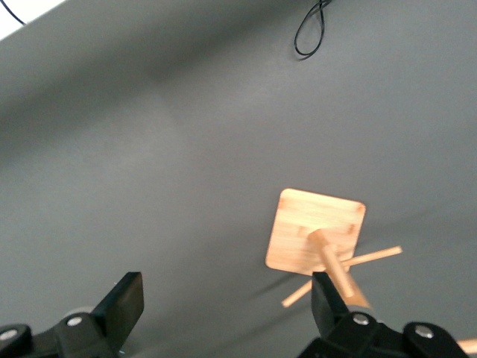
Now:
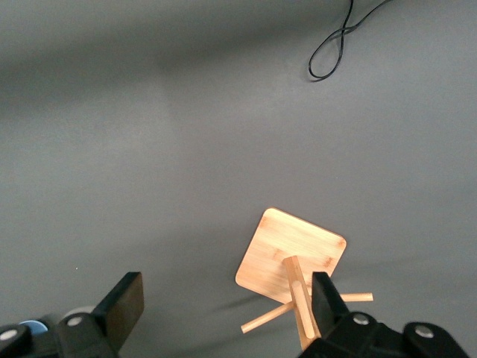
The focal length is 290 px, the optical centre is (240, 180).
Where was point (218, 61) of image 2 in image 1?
[207, 60]
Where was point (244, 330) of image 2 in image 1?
[285, 305]
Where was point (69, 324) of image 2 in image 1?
on the gripper
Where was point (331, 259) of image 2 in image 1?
[353, 226]
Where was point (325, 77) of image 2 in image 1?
[312, 53]
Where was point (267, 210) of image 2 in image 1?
[283, 192]
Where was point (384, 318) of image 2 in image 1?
[416, 271]
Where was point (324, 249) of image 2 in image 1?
[345, 217]
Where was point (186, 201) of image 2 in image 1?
[205, 199]
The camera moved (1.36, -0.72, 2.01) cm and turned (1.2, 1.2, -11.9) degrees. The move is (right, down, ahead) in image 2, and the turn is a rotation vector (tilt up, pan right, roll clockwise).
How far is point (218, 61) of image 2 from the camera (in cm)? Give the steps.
Match in image 1: (207, 60)
Lens distortion: small
Without the rotation = (207, 60) rotated by (-1.2, -1.2, 11.9) degrees = (226, 62)
Disparity in x = 226 - 218 = 8 px, too small to triangulate
Depth ≈ 50.1 cm
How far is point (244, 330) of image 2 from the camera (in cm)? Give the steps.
Match in image 1: (285, 305)
Lens distortion: small
Without the rotation = (285, 305) rotated by (-1.2, -1.2, 11.9) degrees = (252, 318)
Disparity in y = 318 - 330 = -12 px
Pixels from centre = 318 - 180 = 138 px
Depth = (focal length * move down - pixels from centre * move ahead) / disparity = (290 * (-0.72) - 138 * 2.01) / (-12) = (-208.8 - 277.38) / (-12) = -486.18 / (-12) = 40.5 cm
